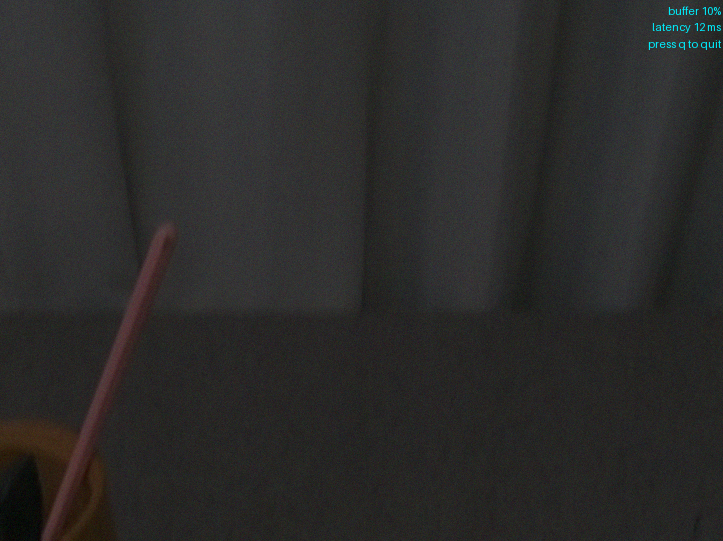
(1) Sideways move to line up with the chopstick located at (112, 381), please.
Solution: 7.8 cm to the left to line up with the chopstick located at (112, 381).
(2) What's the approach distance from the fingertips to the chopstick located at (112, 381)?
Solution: 17.5 cm more.
